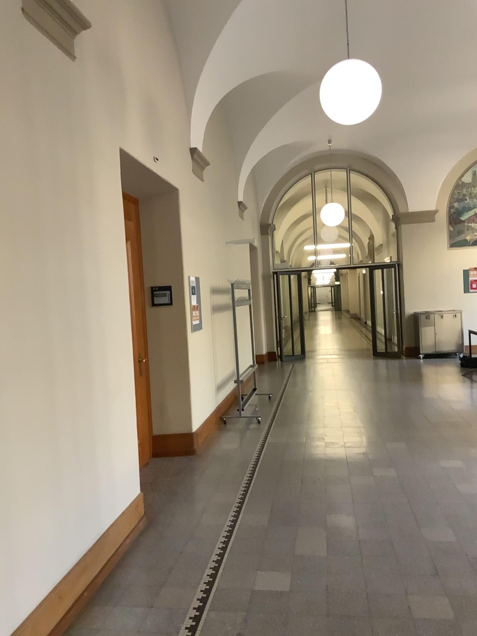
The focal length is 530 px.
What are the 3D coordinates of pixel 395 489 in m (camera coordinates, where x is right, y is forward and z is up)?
(1.21, 4.08, -1.38)

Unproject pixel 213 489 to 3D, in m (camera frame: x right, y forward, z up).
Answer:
(-0.19, 4.33, -1.46)

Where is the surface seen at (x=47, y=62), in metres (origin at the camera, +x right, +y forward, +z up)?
(-0.99, 2.74, 1.29)

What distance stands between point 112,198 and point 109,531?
211cm

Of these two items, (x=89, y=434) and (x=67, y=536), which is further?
(x=89, y=434)

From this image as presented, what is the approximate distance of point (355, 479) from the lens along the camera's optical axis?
4.33 metres

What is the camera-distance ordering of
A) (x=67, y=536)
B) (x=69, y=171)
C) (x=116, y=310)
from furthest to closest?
(x=116, y=310), (x=69, y=171), (x=67, y=536)

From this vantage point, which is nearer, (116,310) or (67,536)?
(67,536)

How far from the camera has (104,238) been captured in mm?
3371

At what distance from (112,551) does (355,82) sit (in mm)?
3718

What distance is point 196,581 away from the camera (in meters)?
2.93

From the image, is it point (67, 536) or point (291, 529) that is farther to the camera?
point (291, 529)

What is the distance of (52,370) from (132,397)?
1226mm

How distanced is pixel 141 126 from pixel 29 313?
7.82 feet

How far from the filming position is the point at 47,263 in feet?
8.64

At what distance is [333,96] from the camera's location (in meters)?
4.15

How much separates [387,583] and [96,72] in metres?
3.50

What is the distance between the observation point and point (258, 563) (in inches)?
121

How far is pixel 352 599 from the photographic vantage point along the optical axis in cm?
270

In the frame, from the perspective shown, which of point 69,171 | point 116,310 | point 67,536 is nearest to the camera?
point 67,536

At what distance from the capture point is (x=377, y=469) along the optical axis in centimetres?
452

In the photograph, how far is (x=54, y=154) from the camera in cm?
277

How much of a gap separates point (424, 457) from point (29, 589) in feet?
11.5
